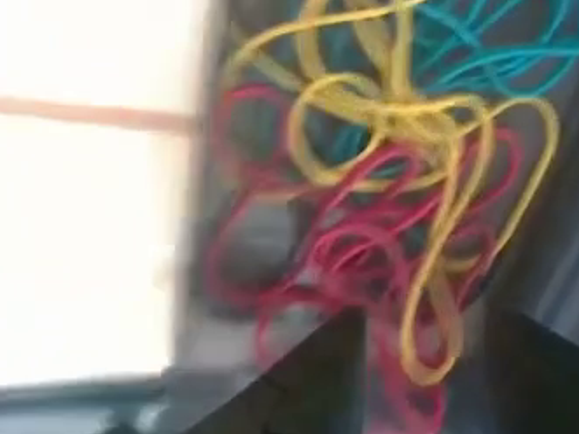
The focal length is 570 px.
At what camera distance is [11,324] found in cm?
19.3

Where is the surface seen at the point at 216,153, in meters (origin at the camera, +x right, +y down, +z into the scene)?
(-0.021, -0.019, 0.171)

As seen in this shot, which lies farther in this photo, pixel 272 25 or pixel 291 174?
pixel 291 174

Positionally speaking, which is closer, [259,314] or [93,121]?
[93,121]

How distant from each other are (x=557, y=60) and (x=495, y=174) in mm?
43

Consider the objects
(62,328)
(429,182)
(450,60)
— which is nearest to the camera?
(450,60)

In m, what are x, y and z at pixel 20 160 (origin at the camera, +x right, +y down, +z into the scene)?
(-0.070, -0.015, 0.162)

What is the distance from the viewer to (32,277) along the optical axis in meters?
0.18

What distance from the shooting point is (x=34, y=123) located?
0.515ft

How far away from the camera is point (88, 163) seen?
0.545 feet

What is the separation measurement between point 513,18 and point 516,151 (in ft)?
0.17

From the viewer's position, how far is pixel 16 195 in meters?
0.17

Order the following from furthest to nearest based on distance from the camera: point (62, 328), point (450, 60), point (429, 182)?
1. point (62, 328)
2. point (429, 182)
3. point (450, 60)

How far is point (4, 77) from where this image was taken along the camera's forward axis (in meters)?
0.15

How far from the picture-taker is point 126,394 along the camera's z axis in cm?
22.2

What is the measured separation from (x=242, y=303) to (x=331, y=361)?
5.12 inches

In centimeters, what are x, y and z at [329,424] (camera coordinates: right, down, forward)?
(0.5, 2.4, 6.5)

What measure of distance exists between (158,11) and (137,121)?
0.100 ft

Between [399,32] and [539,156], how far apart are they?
0.270 ft

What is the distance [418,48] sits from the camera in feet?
0.48

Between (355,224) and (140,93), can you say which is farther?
(355,224)

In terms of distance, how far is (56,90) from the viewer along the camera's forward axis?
0.501ft

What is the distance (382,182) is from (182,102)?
2.43 inches
